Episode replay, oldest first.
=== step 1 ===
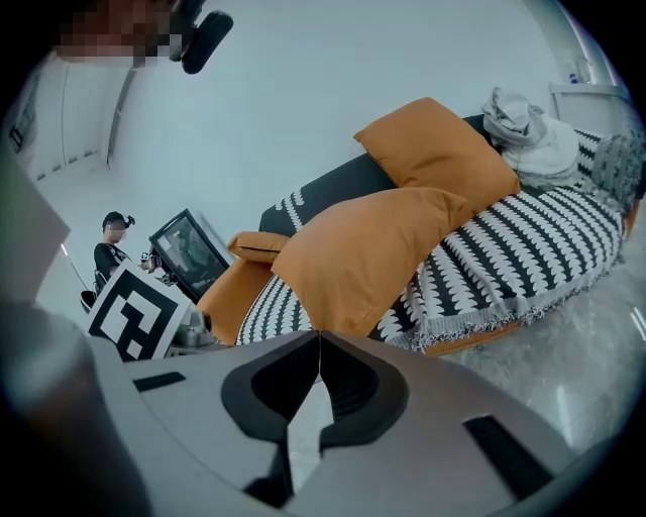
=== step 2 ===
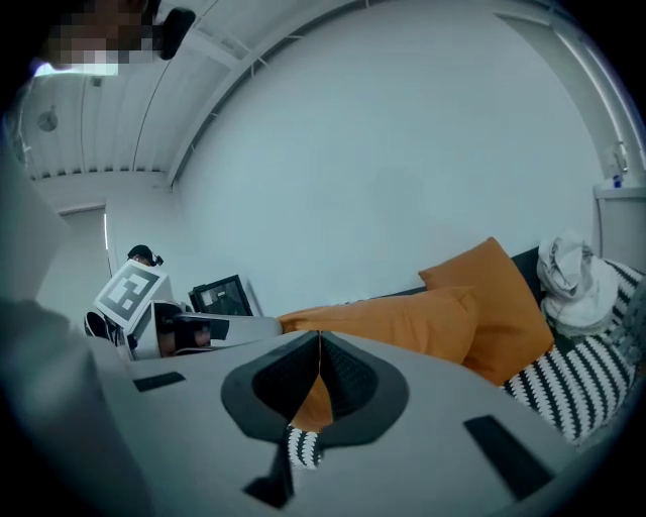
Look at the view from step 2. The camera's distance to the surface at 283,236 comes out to ninety-seven centimetres.
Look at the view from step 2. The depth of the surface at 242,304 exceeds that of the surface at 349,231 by thirty-six centimetres.
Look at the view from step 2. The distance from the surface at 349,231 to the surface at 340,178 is twenty-nine centimetres.
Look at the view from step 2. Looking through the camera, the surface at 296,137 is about eighty centimetres away.
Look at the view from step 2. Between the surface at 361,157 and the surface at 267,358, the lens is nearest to the surface at 267,358.
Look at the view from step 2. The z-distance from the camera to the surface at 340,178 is seventy-five centimetres.
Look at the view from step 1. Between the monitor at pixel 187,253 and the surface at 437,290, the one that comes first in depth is the surface at 437,290.
